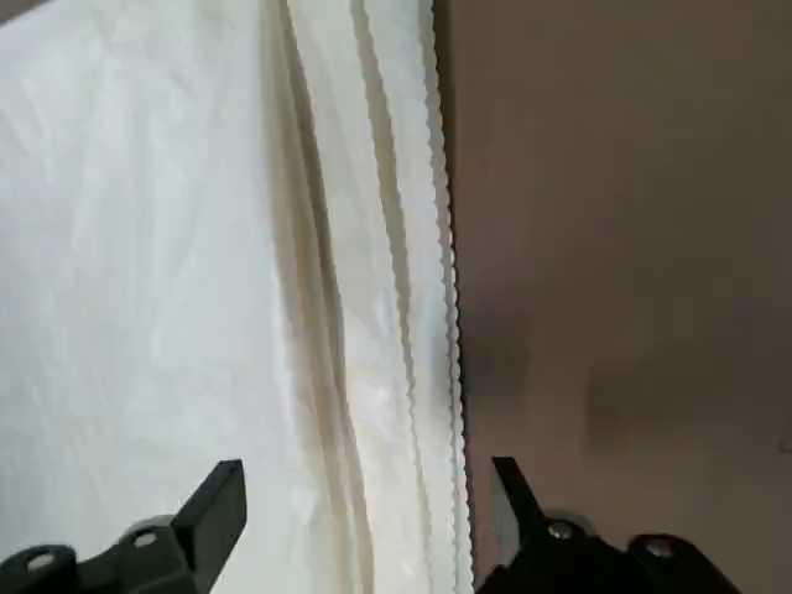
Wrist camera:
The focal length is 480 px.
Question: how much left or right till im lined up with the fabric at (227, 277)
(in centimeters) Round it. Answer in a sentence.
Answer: The TCP must translate sideways to align with the fabric at (227, 277), by 7 cm to the left.

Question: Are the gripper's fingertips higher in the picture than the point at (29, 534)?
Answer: Yes.

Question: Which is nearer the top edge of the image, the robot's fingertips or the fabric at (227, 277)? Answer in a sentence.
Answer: The fabric at (227, 277) is nearer the top of the image than the robot's fingertips.

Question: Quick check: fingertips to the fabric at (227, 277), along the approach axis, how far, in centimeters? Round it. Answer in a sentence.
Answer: The along-axis distance from the fingertips to the fabric at (227, 277) works out to 8 cm.

